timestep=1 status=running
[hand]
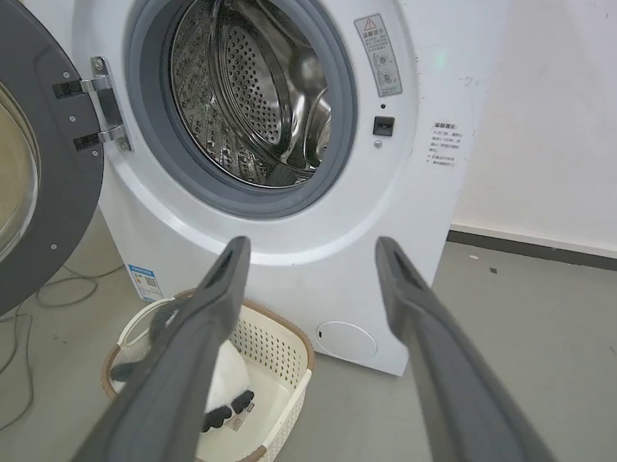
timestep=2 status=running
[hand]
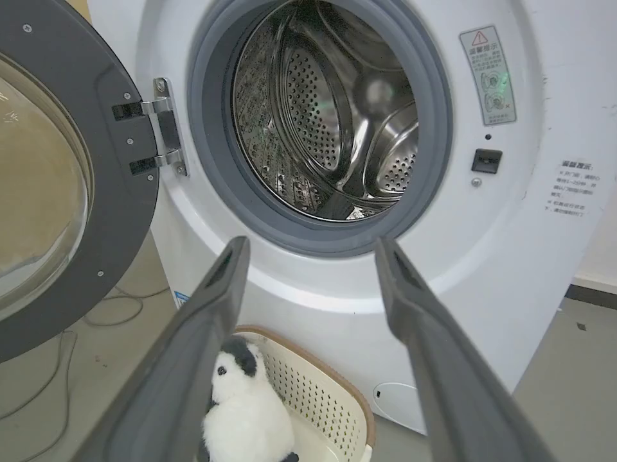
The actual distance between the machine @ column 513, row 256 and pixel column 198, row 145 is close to 16.4 inches.
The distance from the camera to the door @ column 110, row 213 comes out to 16.6 inches.
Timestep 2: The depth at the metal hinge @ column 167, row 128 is 17.8 inches.
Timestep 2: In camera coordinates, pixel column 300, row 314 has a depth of 19.6 inches.
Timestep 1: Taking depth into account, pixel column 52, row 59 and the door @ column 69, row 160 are 5.2 inches apart.
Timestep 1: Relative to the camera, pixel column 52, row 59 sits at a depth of 15.4 inches.
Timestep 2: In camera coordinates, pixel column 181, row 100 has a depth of 17.1 inches.
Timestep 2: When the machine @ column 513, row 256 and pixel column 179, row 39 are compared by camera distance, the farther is pixel column 179, row 39.
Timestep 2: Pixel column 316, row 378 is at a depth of 19.7 inches.
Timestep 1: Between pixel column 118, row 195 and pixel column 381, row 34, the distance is 20.0 inches.
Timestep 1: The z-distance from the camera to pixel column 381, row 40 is 12.7 inches.
